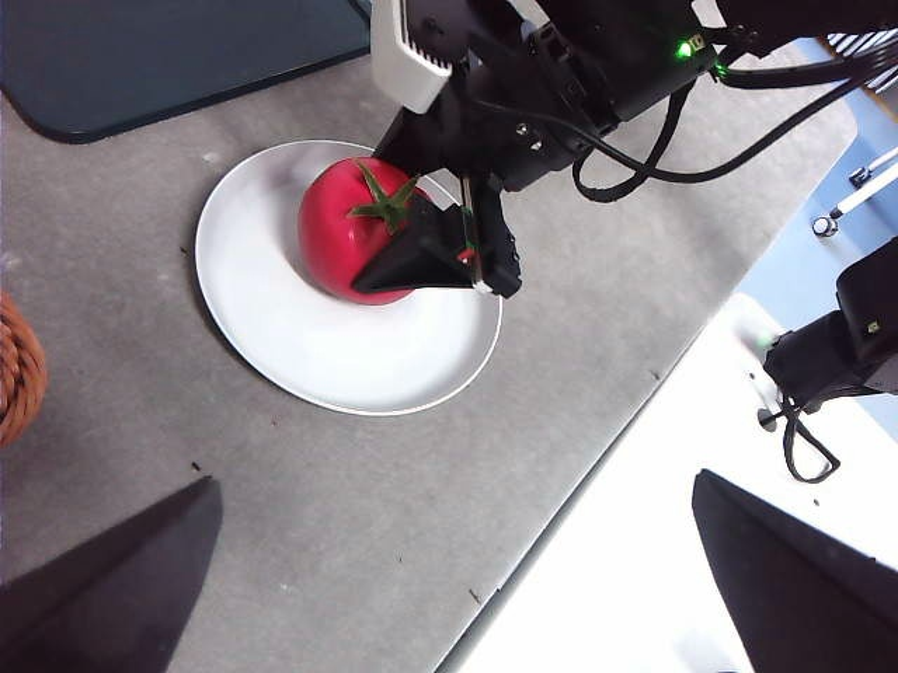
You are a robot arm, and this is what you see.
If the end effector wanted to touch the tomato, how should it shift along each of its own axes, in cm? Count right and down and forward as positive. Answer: (-5.9, -1.2, +23.4)
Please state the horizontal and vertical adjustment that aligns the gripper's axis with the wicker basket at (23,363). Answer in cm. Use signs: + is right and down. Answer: (-16.6, +2.3)
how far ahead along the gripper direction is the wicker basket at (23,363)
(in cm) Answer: 11.7
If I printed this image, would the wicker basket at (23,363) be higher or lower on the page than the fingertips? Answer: higher
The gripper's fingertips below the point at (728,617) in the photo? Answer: no
